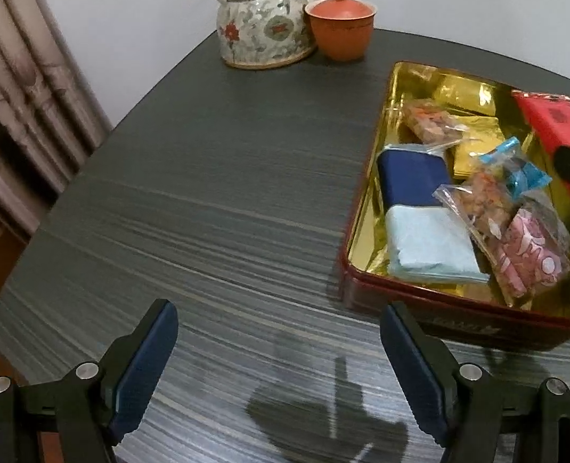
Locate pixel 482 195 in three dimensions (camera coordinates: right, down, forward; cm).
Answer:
(12.9, -2.2, 18.8)

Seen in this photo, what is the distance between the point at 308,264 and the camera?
0.757 ft

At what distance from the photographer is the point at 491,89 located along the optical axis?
0.867 feet

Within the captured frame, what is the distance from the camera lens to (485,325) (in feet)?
0.55

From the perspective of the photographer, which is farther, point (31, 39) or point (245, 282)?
point (31, 39)

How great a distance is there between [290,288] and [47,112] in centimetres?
84.0

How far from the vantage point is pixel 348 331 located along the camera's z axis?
0.20 m

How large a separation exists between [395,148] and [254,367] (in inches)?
7.20

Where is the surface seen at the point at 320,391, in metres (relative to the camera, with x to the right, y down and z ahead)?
(0.022, 0.096, 0.181)

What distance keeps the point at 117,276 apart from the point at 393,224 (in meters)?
0.21

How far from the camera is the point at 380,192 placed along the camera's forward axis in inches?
9.39

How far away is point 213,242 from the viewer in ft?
0.82

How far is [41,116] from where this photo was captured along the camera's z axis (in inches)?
25.95

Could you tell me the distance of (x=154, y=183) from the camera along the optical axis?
293 mm

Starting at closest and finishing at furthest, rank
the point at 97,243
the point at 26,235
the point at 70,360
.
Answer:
the point at 70,360 < the point at 97,243 < the point at 26,235

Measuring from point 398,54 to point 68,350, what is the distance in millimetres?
498

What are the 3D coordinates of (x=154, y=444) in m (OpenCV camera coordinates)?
(-0.082, 0.138, 0.168)

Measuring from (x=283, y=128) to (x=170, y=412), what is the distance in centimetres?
26.6

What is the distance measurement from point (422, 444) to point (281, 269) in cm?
15.2

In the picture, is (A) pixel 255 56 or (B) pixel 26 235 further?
(B) pixel 26 235

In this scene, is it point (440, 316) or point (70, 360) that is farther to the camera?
point (70, 360)

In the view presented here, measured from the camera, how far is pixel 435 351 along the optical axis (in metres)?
0.08

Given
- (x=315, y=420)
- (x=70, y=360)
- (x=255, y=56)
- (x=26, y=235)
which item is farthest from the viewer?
(x=26, y=235)
